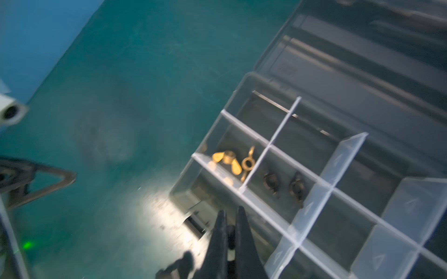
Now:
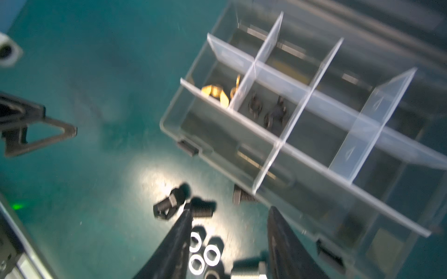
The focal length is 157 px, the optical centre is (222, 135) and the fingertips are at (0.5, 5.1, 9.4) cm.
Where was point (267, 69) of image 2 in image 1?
[283, 154]
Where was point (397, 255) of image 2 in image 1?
out of view
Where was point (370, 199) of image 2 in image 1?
out of view
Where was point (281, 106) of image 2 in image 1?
[298, 183]
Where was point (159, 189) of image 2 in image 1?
[163, 255]
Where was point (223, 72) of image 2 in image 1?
[237, 136]
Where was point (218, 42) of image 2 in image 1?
[231, 118]
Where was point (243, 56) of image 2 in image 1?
[257, 136]
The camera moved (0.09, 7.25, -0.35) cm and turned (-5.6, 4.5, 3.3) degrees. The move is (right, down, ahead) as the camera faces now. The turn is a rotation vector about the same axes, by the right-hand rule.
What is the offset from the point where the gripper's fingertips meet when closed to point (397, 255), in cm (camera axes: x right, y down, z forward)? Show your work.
Same point in image 1: out of view, so can't triangulate
Depth by eye ≈ 15.6 cm
Right of the camera ≈ 17.5 cm
Down from the camera ≈ 11.2 cm
From the fingertips = (right, down, depth) − fingertips = (17.5, 11.2, 15.6) − (0.5, 5.1, 9.4) = (17.0, 6.1, 6.2) cm
Would closing now pinch that exact spot? no
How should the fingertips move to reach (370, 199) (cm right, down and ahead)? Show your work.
Same point in image 1: out of view, so can't triangulate
Depth by eye ≈ 15.5 cm
Right of the camera ≈ 14.7 cm
Down from the camera ≈ 5.9 cm
From the fingertips = (right, down, depth) − fingertips = (14.7, 5.9, 15.5) − (0.5, 5.1, 9.4) = (14.2, 0.8, 6.1) cm
Would closing now pinch that exact spot? no
